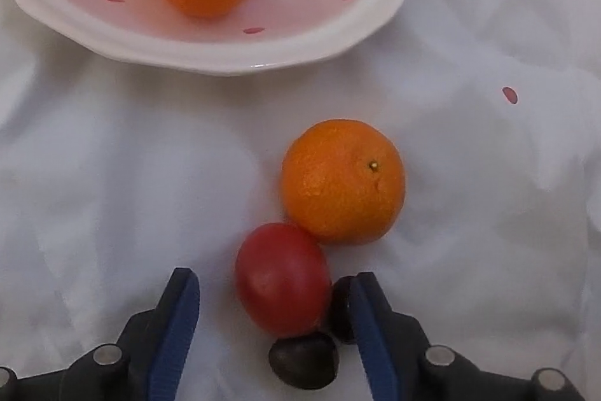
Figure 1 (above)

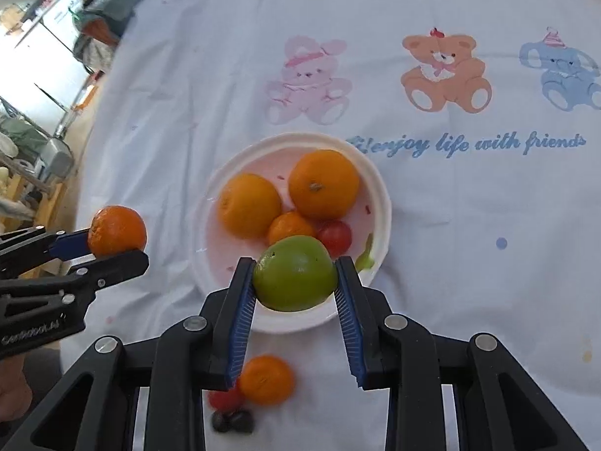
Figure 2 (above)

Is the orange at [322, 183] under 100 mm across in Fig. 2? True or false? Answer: True.
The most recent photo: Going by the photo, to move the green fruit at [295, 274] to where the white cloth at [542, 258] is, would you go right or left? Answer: Right.
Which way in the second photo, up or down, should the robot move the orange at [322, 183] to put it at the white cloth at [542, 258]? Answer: Down.
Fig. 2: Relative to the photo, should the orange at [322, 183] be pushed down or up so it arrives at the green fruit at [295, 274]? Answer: Down.
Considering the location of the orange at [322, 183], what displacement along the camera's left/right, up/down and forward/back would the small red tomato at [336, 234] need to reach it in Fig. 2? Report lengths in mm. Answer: 12 mm to the left / 43 mm up / 3 mm back.
